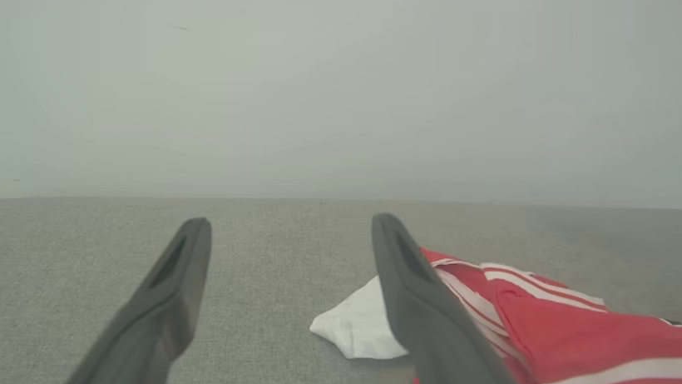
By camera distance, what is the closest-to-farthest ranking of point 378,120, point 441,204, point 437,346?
1. point 437,346
2. point 441,204
3. point 378,120

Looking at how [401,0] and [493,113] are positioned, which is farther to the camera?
[493,113]

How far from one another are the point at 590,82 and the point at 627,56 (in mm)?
63

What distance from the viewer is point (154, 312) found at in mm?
70

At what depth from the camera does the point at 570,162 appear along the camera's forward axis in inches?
27.95

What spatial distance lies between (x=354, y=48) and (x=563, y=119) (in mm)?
358

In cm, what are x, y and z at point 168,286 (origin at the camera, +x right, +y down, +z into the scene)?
(-3.3, 1.8, 7.5)

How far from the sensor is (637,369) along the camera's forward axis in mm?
188

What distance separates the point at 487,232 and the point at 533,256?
0.168ft

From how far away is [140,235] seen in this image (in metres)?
0.371

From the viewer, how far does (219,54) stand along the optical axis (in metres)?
0.543

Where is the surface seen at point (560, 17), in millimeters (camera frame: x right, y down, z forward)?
(308, -247, 593)

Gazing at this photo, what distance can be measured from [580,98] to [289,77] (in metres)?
0.454

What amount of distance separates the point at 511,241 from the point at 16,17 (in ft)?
2.130

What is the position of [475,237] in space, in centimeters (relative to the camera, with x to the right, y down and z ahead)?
(13.4, 4.6, 42.1)

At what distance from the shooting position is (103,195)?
61.0 centimetres

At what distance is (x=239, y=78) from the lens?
561 mm

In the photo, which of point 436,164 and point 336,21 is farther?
point 436,164

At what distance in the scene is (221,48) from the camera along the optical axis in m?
0.541

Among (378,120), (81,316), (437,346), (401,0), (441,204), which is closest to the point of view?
(437,346)

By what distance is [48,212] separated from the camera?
0.402 metres

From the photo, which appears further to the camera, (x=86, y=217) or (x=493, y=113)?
(x=493, y=113)

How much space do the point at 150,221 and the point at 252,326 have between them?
0.184 m
